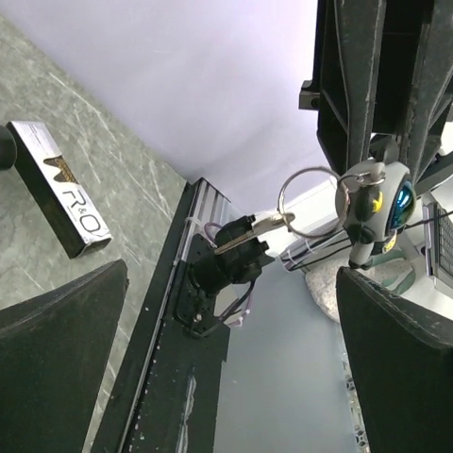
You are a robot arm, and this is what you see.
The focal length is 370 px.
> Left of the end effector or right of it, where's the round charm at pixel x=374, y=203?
Right for the round charm at pixel x=374, y=203.
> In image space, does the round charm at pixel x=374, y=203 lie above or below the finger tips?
In the frame, the round charm at pixel x=374, y=203 is above the finger tips.
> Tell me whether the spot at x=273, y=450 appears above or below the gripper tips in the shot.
In the shot, the spot at x=273, y=450 is below the gripper tips.
